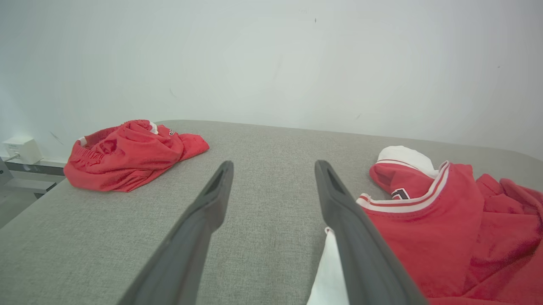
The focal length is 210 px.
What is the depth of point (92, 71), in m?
0.59
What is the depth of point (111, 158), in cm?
27.4
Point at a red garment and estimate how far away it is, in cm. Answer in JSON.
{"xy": [130, 151], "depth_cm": 26.7}
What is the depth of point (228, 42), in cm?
55.5
